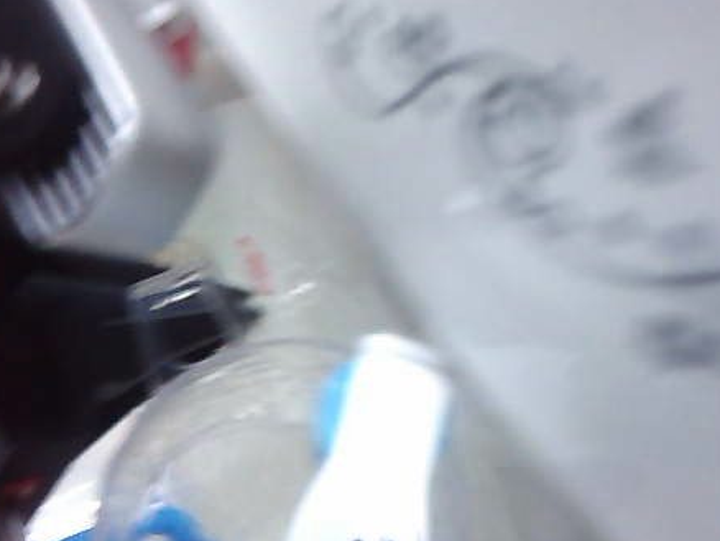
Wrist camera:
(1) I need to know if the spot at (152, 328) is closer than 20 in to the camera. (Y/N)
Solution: Y
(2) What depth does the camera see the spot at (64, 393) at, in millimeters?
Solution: 164 mm
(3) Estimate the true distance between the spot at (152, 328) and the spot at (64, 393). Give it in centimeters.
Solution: 3.2 cm
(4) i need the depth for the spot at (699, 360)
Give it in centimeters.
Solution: 7.1 cm
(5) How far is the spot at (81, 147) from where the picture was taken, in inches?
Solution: 4.0 in
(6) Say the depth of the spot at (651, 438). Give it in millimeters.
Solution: 82 mm
